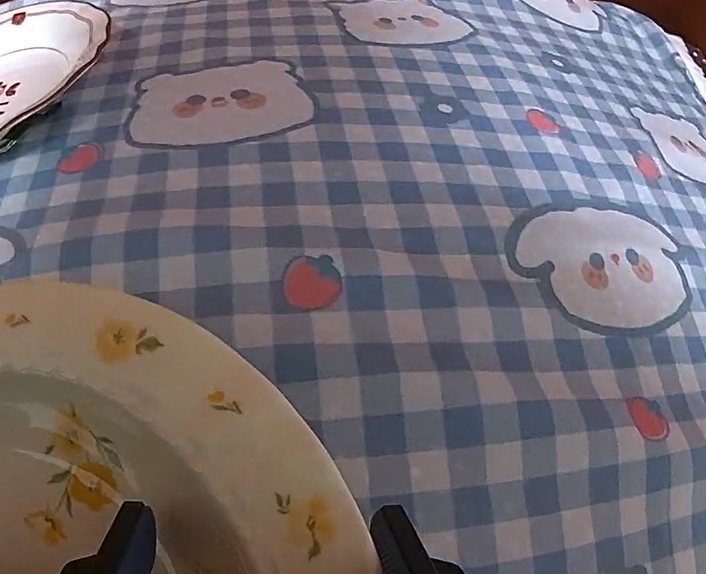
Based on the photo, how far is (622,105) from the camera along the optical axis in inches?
12.93

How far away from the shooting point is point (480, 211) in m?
0.24

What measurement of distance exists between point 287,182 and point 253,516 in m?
0.17

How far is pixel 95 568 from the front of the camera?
0.07 metres

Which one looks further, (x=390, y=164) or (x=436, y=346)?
(x=390, y=164)

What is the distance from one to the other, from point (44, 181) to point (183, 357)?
0.558ft

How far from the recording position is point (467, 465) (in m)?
0.17

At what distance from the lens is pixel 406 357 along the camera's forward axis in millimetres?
188

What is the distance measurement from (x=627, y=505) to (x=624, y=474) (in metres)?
0.01

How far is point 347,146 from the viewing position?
0.816 feet

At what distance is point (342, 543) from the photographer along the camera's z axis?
9.2cm

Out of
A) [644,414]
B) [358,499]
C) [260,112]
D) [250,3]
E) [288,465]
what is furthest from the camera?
[250,3]

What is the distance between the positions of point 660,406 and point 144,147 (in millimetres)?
272

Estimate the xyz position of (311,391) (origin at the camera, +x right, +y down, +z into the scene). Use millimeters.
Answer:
(-14, 37, 176)

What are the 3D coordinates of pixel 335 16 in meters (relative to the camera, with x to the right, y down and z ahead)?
(-0.004, -0.195, 0.329)

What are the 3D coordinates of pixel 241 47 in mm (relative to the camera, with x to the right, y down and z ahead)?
(-63, -156, 295)

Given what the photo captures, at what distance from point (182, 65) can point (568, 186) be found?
23.2 cm

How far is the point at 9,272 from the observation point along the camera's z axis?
18.6cm

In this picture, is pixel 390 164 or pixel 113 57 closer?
pixel 390 164

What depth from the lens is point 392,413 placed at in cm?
17.6

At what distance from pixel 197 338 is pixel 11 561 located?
8.4 centimetres

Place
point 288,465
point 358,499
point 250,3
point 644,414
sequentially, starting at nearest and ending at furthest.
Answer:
point 288,465, point 358,499, point 644,414, point 250,3
